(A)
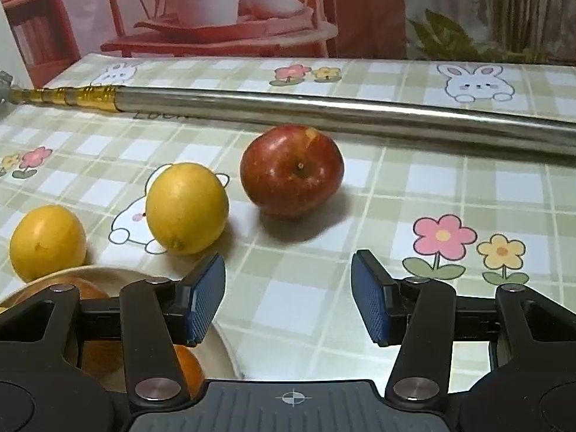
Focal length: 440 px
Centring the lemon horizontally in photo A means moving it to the right.
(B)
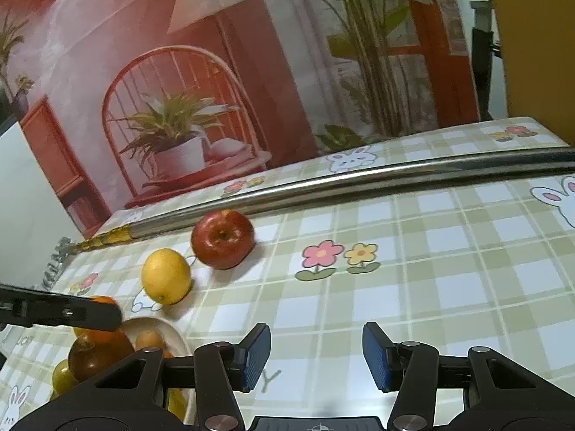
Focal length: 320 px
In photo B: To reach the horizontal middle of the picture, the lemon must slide right.
